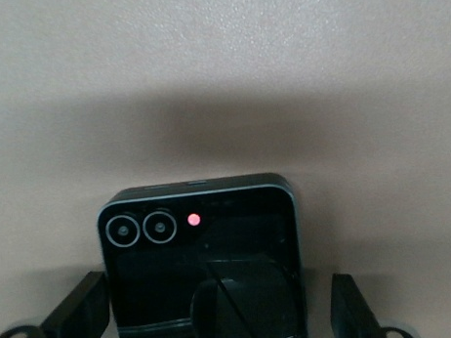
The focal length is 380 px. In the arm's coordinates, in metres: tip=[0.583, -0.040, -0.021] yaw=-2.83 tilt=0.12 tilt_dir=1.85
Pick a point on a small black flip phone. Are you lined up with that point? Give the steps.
Small black flip phone: pixel (203, 281)
Where the gripper would land: (221, 282)
Error right in the picture ~ -0.004 m
Error up in the picture ~ 0.016 m
Picture right, in the arm's axes = (cos(yaw), sin(yaw)) = (cos(-2.83), sin(-2.83)) = (-0.952, -0.307)
Picture up, in the arm's axes = (-sin(yaw), cos(yaw)) = (0.307, -0.952)
Move = error right * picture right + error up * picture up = -0.004 * (-0.952, -0.307) + 0.016 * (0.307, -0.952) = (0.009, -0.014) m
Goal = tip + move = (0.583, -0.040) + (0.009, -0.014) = (0.592, -0.054) m
Length of the move = sqrt(0.009**2 + (-0.014)**2) = 0.017 m
Lined up (within 0.02 m)? 0.017 < 0.02, so yes
